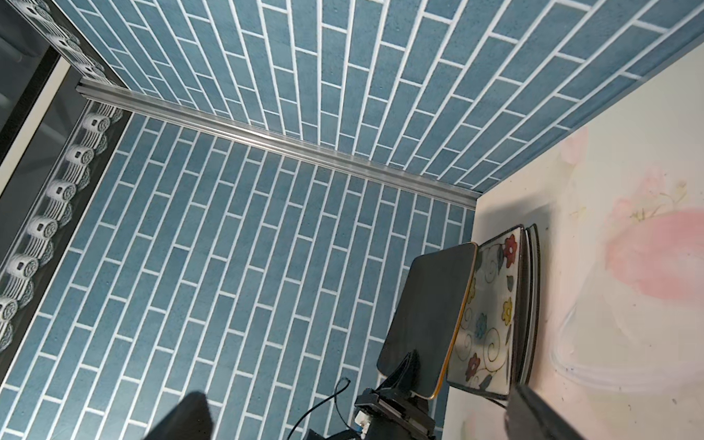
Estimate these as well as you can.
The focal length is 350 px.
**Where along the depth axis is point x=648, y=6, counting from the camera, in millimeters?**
It's 334 millimeters away.

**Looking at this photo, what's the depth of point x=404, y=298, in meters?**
I'd say 0.607 meters.

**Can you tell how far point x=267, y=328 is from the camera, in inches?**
About 29.4 inches from the camera.

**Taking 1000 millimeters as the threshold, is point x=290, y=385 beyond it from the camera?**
no

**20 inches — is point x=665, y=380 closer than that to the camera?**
yes

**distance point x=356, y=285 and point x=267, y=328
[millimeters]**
Looks like 205 millimeters.

